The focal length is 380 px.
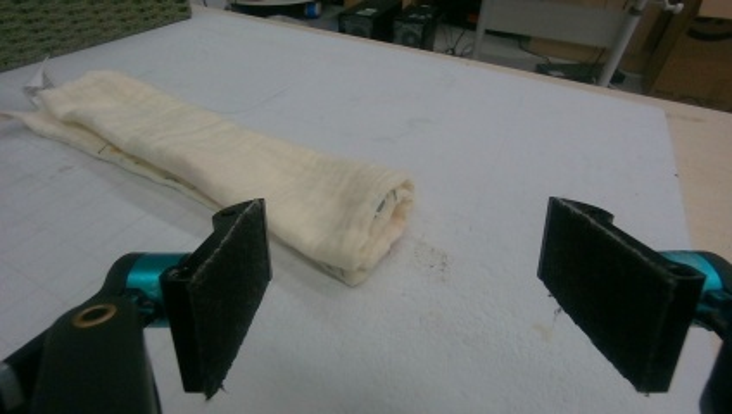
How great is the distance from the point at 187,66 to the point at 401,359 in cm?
37.9

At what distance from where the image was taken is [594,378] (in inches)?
6.18

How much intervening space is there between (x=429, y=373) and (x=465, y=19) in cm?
297.7

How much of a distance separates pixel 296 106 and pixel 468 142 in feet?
0.501

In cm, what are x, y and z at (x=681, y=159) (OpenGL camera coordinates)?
(24.5, 3.7, -28.8)

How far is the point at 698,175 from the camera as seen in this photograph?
27.4 cm

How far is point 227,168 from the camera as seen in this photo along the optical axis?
0.220 meters

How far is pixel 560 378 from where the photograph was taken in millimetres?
157

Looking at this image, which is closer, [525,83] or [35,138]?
[35,138]

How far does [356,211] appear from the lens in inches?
7.33

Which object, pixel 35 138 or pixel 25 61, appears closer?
pixel 35 138

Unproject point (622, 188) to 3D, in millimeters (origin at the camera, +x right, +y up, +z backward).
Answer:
(178, 13, -257)

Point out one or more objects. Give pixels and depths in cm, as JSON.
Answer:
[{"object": "cloth", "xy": [258, 185], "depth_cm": 21.4}]

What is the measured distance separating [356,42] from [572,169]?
311 millimetres

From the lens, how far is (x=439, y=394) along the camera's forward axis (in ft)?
0.494

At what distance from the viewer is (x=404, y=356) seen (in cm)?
16.2

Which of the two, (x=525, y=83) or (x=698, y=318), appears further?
(x=525, y=83)

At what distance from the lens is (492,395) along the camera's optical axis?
151 mm
